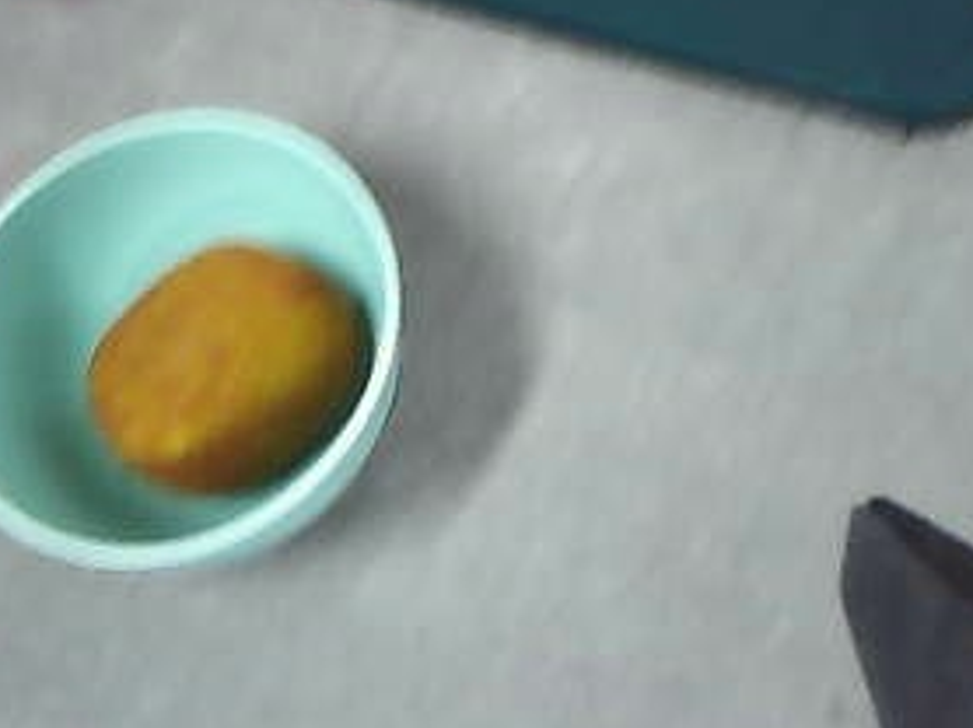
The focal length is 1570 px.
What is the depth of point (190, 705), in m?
0.393
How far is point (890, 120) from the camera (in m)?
0.413
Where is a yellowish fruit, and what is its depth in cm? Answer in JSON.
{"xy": [229, 362], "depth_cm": 39.5}
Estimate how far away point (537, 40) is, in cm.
45.9
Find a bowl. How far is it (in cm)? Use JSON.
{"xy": [33, 288], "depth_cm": 43.9}
